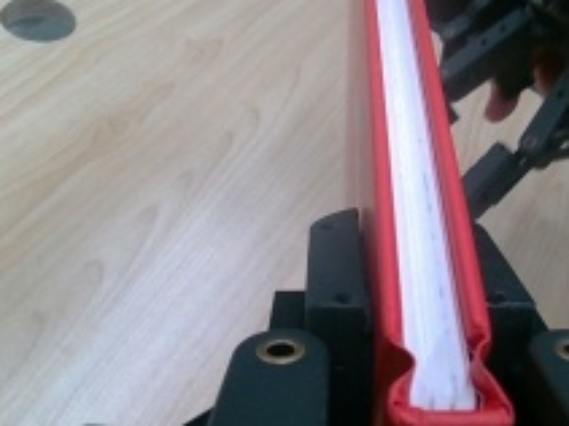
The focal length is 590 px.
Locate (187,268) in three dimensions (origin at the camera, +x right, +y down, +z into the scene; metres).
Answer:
(-0.056, 0.033, 0.348)

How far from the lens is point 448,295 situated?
7.8cm

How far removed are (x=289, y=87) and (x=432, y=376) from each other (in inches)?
16.15

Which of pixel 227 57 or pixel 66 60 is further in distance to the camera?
pixel 227 57

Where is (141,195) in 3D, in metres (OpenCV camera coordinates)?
(-0.087, -0.010, 0.371)

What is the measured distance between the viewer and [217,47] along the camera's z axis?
471 millimetres

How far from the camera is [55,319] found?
1.023 feet

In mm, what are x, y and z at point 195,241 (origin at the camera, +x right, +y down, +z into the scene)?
(-53, 18, 360)

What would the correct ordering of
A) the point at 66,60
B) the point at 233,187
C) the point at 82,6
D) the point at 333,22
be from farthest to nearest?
the point at 333,22 → the point at 82,6 → the point at 66,60 → the point at 233,187

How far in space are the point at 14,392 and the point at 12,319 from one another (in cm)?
3.9

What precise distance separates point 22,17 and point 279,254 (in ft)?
0.842

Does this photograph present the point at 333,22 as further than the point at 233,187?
Yes

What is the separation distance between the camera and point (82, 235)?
1.132 feet

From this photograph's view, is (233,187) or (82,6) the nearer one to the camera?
(233,187)

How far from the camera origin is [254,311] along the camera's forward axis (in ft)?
1.116

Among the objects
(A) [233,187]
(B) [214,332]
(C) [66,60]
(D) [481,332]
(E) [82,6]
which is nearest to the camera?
(D) [481,332]

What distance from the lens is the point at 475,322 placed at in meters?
0.073

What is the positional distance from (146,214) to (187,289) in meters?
0.057

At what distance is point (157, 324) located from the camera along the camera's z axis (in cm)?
32.2

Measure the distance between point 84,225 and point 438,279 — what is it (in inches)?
11.91

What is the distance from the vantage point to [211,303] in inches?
13.28

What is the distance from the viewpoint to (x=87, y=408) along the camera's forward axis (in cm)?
28.8
